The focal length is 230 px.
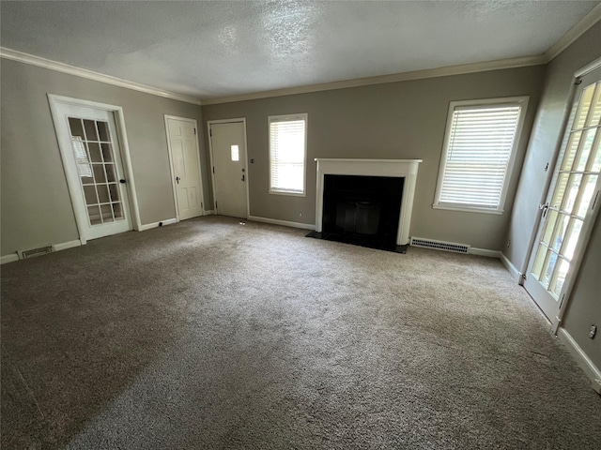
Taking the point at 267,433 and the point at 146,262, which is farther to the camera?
the point at 146,262

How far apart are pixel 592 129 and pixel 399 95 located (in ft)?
7.14

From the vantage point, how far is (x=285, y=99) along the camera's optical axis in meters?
4.36

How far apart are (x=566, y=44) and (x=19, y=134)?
639 cm

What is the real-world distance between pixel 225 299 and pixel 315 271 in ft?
3.76

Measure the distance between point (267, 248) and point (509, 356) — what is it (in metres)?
2.93

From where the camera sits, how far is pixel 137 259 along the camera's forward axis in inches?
128

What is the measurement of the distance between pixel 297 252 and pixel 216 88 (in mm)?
3364

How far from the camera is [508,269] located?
305 cm

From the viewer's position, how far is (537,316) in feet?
7.14

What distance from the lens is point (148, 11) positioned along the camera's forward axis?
6.68 ft

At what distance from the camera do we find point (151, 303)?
2.28 metres

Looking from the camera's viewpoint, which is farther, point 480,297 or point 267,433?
point 480,297

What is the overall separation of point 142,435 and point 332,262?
2495 mm

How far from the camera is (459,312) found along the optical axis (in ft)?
7.22

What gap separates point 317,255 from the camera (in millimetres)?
3475

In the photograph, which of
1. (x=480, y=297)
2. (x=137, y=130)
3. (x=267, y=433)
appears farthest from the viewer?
(x=137, y=130)

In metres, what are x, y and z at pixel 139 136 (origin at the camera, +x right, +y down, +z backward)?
(-2.96, -1.63, -4.26)

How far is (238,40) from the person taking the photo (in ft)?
8.26

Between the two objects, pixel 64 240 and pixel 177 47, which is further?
pixel 64 240

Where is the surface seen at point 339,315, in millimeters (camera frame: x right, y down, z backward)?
(360, 837, -2143)

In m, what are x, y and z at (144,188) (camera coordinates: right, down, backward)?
(-2.99, -0.69, -4.44)

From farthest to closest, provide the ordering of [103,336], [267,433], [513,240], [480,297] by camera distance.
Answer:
[513,240] → [480,297] → [103,336] → [267,433]
